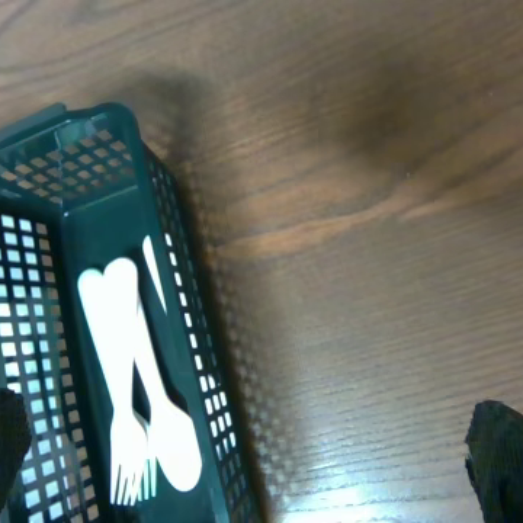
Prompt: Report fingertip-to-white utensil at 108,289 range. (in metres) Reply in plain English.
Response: Around 0.25 meters to the white utensil at 108,289.

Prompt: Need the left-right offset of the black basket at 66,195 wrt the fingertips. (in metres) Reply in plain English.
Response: Looks like 0.13 meters left.

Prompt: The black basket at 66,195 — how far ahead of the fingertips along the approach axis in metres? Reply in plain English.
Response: That'd be 0.25 meters.

